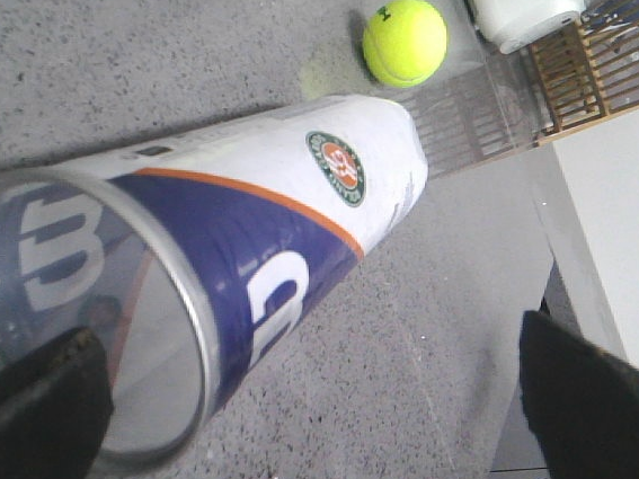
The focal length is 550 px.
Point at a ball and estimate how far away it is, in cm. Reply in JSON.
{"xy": [406, 34], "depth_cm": 40.9}
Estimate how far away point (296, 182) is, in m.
0.163
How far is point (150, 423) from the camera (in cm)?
13.5
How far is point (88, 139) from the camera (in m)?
0.197
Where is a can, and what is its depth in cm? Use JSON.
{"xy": [191, 246], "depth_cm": 11.9}
